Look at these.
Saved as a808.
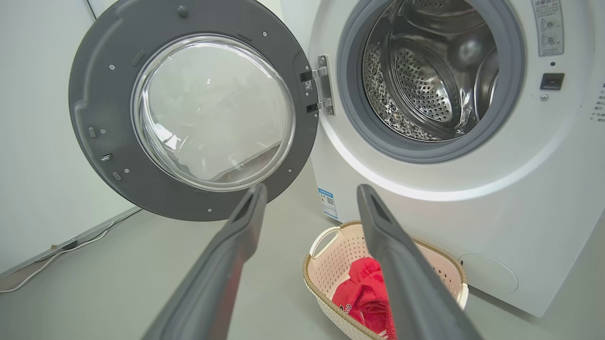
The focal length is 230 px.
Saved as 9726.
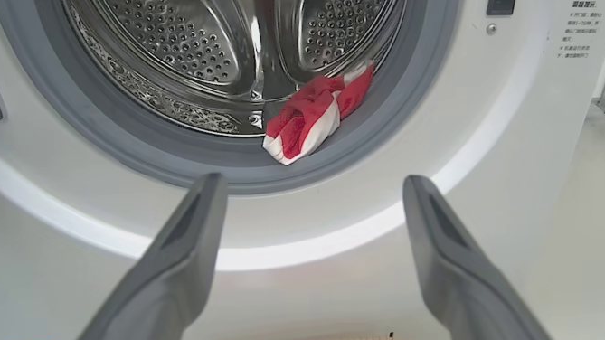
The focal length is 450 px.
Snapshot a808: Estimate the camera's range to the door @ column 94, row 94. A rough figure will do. 33 centimeters.
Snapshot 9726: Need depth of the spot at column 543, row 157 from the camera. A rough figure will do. 36 centimeters.
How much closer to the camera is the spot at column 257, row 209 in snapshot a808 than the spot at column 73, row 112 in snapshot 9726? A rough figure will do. 23 centimeters.
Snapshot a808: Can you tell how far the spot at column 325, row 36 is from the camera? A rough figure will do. 47 centimeters.
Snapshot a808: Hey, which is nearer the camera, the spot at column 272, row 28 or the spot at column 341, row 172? The spot at column 272, row 28.
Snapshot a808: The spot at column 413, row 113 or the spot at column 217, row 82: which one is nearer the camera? The spot at column 217, row 82.
